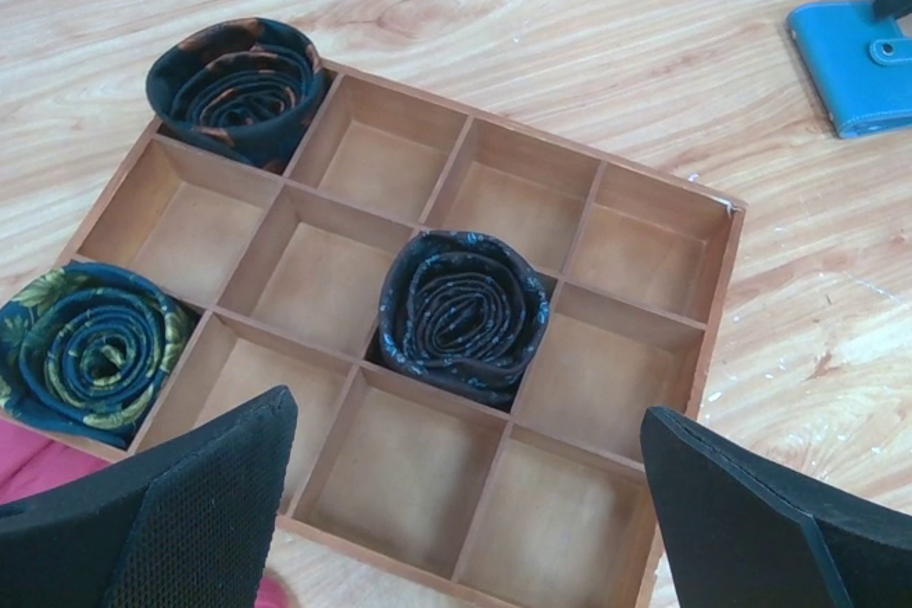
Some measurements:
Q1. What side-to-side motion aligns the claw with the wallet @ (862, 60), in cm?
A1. From here, 27.3 centimetres to the right.

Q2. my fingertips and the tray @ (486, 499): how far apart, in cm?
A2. It measures 16.2 centimetres.

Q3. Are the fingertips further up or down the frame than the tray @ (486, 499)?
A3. In the frame, the fingertips appear further up.

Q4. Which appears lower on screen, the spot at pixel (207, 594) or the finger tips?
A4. In the photo, the spot at pixel (207, 594) appears lower than the finger tips.

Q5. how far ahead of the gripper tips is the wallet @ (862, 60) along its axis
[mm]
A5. Estimated 345 millimetres.

